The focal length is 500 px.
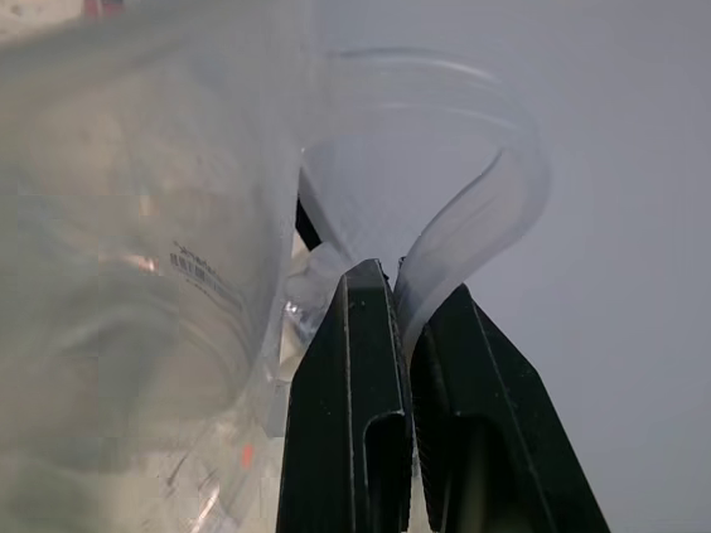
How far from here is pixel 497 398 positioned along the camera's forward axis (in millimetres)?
63

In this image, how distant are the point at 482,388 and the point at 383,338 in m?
0.014

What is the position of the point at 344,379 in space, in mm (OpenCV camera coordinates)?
(-1, 15, 65)

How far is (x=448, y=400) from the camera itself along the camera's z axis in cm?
6.2

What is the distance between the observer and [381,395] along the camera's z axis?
0.062 metres

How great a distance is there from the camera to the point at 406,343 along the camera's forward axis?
73 millimetres

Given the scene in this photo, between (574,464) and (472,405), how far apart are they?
0.045ft

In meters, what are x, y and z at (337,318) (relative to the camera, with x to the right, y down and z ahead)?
(-0.003, 0.008, 0.074)

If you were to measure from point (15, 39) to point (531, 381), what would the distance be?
0.193m

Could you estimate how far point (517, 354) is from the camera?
0.070 m

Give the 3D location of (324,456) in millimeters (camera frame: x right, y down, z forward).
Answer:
(-4, 22, 59)

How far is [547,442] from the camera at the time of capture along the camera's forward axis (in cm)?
6.2

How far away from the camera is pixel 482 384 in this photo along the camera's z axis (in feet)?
0.211

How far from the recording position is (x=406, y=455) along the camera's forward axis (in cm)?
6.5

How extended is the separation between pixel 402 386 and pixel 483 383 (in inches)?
0.40

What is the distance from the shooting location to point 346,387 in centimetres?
6.4
